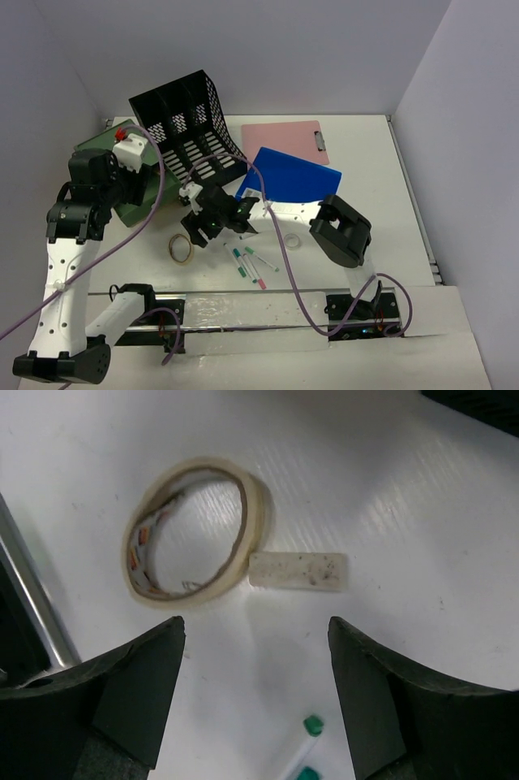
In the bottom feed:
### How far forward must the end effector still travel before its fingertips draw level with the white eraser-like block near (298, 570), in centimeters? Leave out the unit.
4.2

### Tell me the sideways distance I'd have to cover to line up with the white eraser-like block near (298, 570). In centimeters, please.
right 2.4

